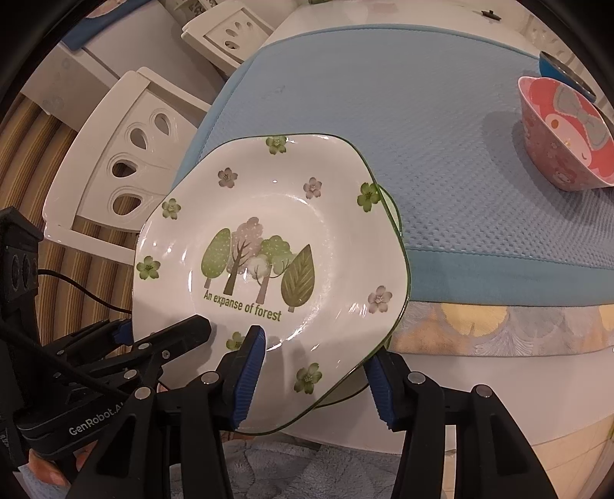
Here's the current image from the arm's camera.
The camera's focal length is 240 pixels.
Where in the image do you see a white plate, and how far from the camera (in mm)? Answer "not visible" if you can't see it.
Answer: (276,246), 143 millimeters
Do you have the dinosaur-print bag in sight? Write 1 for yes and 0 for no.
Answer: 0
Give the pixel coordinates of a blue mat. Answer "not visible" if you can't see it.
Answer: (384,96)
